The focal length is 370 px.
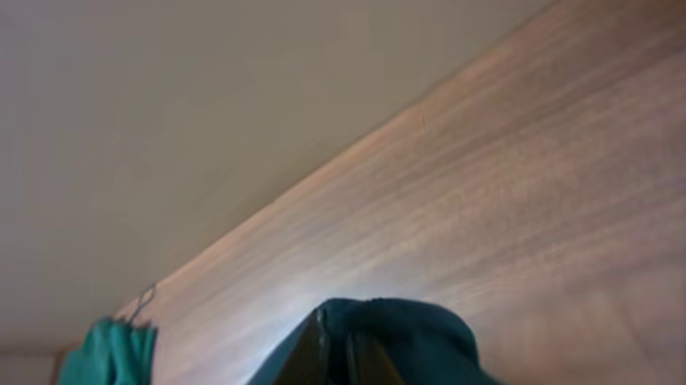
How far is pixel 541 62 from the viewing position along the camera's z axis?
0.391m

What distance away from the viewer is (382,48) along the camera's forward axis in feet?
1.298

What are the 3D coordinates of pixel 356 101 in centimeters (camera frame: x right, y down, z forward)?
(1.6, -11.1, 45.2)

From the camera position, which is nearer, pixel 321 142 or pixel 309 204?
pixel 321 142

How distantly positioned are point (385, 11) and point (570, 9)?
0.206 m

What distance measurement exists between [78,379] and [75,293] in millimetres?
187

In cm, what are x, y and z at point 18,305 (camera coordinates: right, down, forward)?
(-57.4, 20.1, 65.1)

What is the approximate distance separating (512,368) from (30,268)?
2.215ft

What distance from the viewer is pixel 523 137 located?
0.377 meters

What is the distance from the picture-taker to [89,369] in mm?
697

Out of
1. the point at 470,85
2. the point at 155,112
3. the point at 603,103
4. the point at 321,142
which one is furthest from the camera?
the point at 321,142

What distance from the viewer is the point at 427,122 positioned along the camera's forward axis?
17.94 inches

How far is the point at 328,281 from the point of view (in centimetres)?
46.6

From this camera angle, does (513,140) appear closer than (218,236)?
Yes

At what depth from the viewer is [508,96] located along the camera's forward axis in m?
0.402

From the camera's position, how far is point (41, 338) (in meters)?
0.791

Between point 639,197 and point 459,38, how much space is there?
238mm

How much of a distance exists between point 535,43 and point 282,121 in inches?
11.78

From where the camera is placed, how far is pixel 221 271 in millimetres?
604

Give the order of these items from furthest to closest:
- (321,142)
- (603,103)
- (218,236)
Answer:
(218,236), (321,142), (603,103)

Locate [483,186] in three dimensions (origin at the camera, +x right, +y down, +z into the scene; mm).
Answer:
(147, -7, 385)

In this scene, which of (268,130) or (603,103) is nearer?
(603,103)

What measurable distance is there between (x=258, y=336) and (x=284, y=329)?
4.9cm
